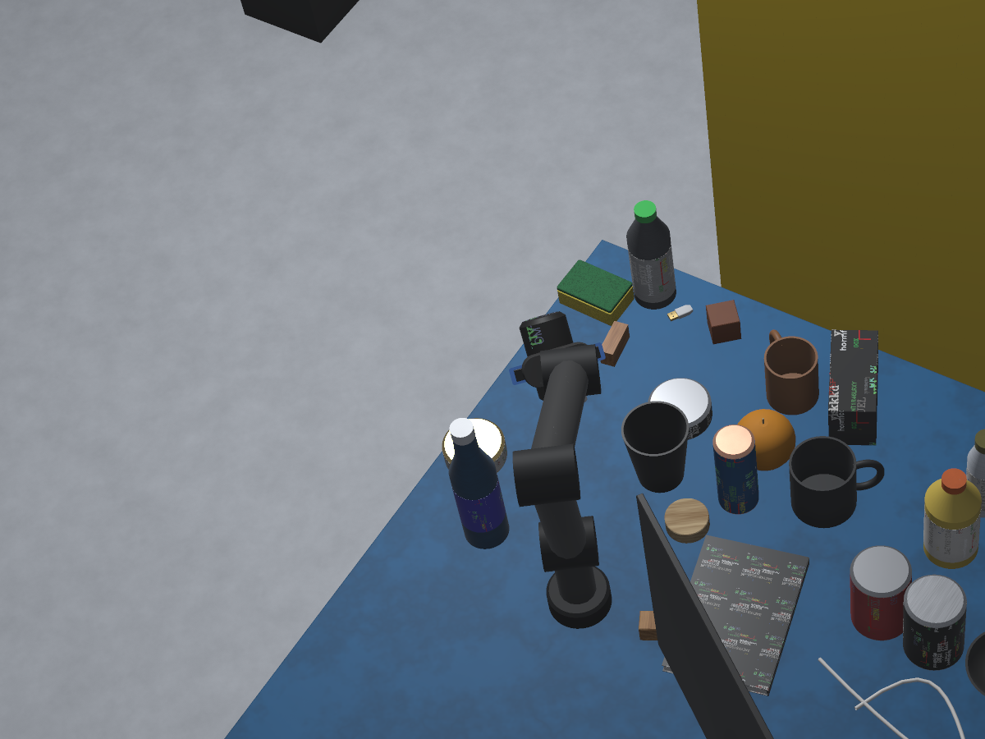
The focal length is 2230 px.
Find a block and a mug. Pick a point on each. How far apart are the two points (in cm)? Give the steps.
Block: at (615, 342), depth ≈ 306.4 cm
Mug: at (826, 481), depth ≈ 290.9 cm
Offset in the image plane ≈ 32.4 cm
Depth offset = 306.4 - 290.9 = 15.5 cm
Distance = √(offset in the image plane² + depth offset²) = √(32.4² + 15.5²) = 35.9 cm
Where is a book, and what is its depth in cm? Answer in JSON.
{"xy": [749, 603], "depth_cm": 280.1}
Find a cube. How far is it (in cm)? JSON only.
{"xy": [647, 626], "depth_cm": 278.6}
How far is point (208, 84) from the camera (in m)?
4.486
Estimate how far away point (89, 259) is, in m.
4.238
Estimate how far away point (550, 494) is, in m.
2.424
